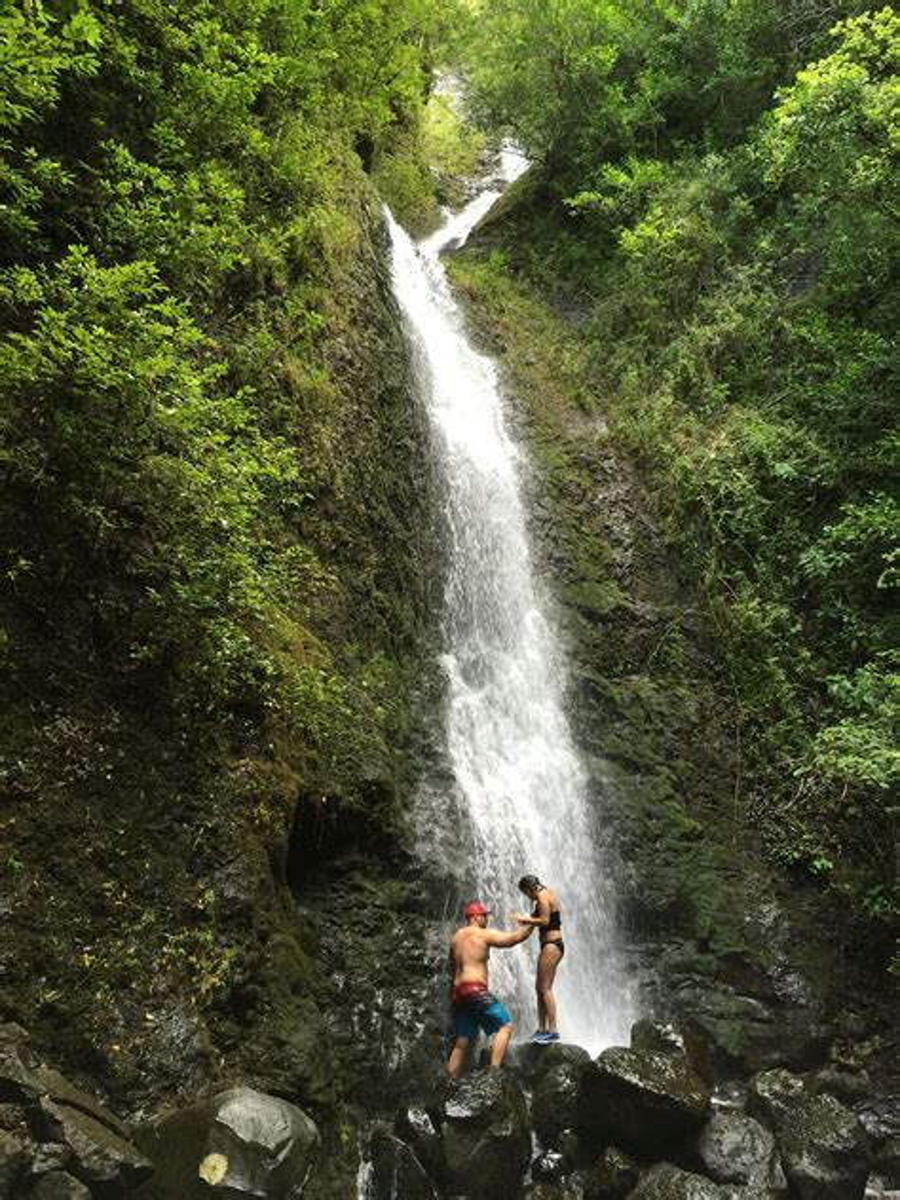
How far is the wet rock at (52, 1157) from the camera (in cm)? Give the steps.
Edge pixels: (31, 1159), (70, 1159)
True size ≈ 16.5 cm
Apparent size = 70 − 31 = 39 px
Focal length ≈ 810 px
Distance = focal length × true size / apparent size = 810 × 16.5 / 39 = 342.7 cm
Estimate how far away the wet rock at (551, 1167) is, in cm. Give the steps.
Edge pixels: (532, 1166), (570, 1166)
True size ≈ 25.2 cm
Apparent size = 570 − 532 = 38 px
Distance = focal length × true size / apparent size = 810 × 25.2 / 38 = 537.2 cm
